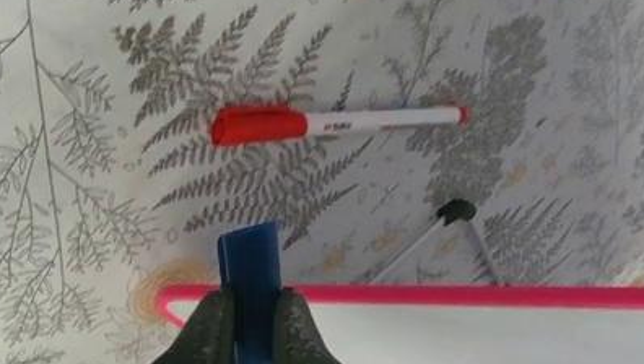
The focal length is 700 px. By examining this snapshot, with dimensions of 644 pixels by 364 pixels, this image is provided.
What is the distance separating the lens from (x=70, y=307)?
0.291 metres

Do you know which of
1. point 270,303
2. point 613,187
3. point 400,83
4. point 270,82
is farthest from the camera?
point 613,187

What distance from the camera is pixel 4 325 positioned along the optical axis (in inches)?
10.85

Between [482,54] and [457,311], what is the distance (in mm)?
161

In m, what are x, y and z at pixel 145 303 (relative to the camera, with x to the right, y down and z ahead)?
(-0.082, 0.056, 0.316)

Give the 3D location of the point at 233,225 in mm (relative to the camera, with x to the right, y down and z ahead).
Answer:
(-42, 20, 319)

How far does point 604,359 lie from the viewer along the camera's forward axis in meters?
0.248

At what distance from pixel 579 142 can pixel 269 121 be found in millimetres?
252

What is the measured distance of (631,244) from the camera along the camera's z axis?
61.8 cm

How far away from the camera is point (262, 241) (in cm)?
13.8

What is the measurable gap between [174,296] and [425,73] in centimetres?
15.4

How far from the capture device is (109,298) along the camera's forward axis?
30.2 cm

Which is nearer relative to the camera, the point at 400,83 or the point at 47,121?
the point at 47,121

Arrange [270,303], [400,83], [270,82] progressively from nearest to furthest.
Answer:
[270,303] → [270,82] → [400,83]

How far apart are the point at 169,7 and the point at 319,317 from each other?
0.122 m

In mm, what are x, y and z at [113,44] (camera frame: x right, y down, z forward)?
(-71, -46, 233)

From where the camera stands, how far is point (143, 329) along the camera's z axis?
327 millimetres

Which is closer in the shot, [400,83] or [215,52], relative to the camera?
[215,52]

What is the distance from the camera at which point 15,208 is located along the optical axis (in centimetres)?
24.7

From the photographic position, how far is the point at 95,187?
0.262m

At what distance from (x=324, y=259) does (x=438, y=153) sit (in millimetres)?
82

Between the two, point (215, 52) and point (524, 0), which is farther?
point (524, 0)

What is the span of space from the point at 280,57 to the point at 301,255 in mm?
122
